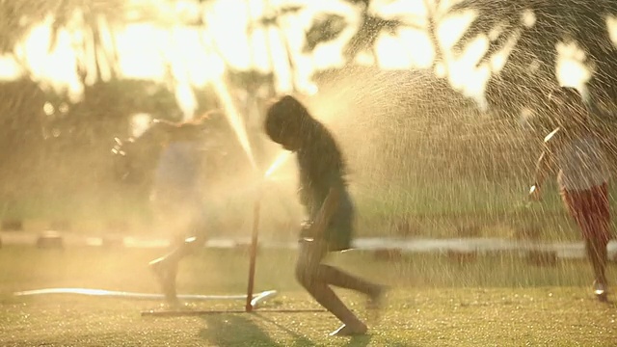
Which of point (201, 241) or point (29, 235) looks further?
point (29, 235)

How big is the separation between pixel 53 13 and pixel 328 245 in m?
35.9

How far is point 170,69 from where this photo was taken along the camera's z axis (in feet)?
212

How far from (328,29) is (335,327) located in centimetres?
2947

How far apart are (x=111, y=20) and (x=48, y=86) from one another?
24.8 meters

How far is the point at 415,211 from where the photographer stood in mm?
47344

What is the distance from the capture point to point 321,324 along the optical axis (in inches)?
626

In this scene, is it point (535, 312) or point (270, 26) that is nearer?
point (535, 312)

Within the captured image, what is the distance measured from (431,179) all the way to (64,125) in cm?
3364

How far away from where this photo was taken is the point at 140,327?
624 inches

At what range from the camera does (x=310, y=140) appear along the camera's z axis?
1405 centimetres

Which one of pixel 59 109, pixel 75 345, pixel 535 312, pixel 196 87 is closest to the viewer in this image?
pixel 75 345

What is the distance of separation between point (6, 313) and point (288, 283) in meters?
5.74

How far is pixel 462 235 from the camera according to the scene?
37.8m

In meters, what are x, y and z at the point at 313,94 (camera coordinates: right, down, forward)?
(0.08, -1.17, 33.66)

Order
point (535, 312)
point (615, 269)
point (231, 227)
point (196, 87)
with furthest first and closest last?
point (196, 87) → point (231, 227) → point (615, 269) → point (535, 312)

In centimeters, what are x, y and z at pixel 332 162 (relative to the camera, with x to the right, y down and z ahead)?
(15, -7, 1402)

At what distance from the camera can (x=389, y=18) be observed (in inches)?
1511

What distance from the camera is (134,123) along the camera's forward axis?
250 feet

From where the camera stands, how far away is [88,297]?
2017cm

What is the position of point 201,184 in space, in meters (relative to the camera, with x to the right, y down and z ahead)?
(-0.96, 0.10, 20.44)

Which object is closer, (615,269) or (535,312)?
(535,312)

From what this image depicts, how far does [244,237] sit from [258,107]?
25.9ft
